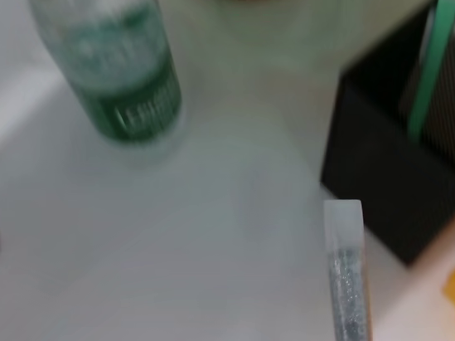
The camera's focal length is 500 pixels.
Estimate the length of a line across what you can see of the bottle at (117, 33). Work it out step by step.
Actual span ≈ 5.7 cm
Opposite edges: (51, 54), (162, 19)
Apparent span = √((162 − 51)² + (54 − 19)²) = 116 px
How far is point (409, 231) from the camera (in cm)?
26.3
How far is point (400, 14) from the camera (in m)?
0.367
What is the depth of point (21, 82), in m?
0.364
